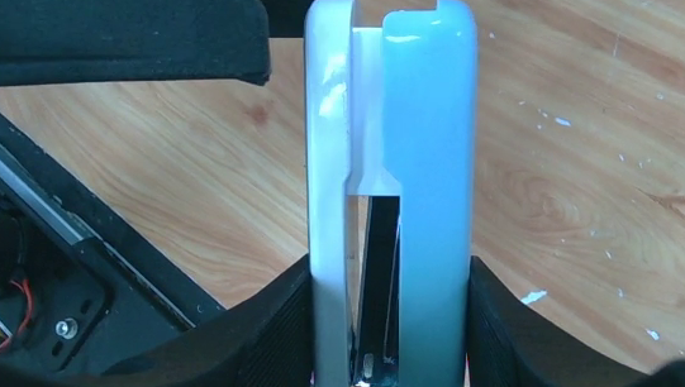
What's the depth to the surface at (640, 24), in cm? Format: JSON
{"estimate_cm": 29.2}

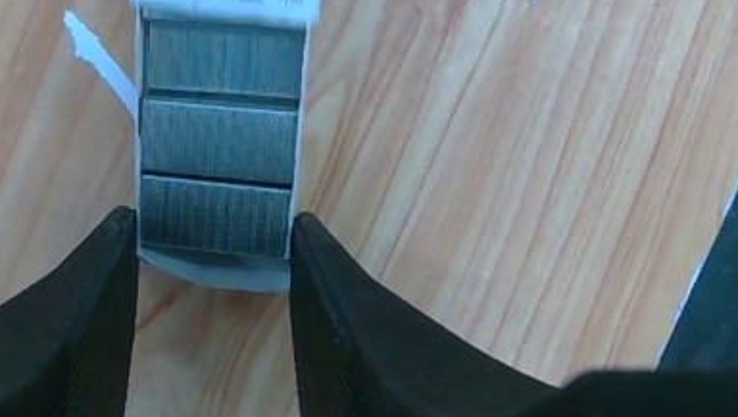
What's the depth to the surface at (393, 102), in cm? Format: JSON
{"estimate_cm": 15.3}

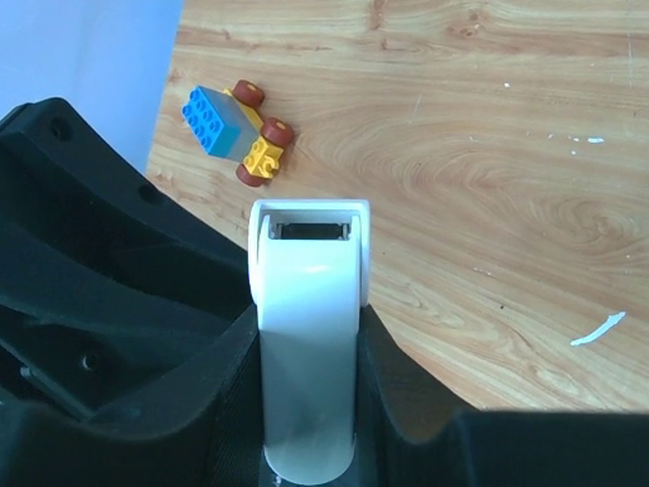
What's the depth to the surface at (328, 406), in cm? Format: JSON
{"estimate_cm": 12.4}

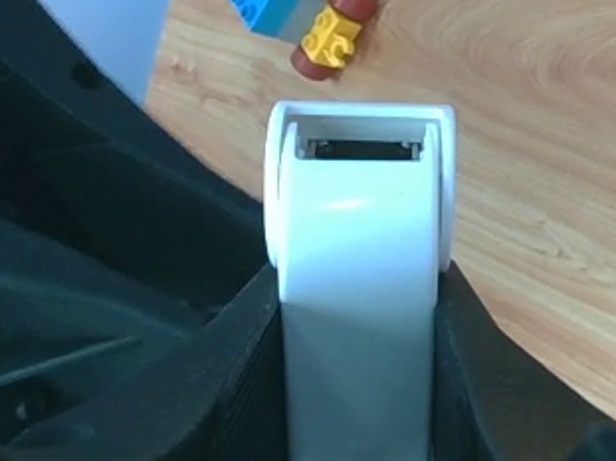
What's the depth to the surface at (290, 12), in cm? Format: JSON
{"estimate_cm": 49.3}

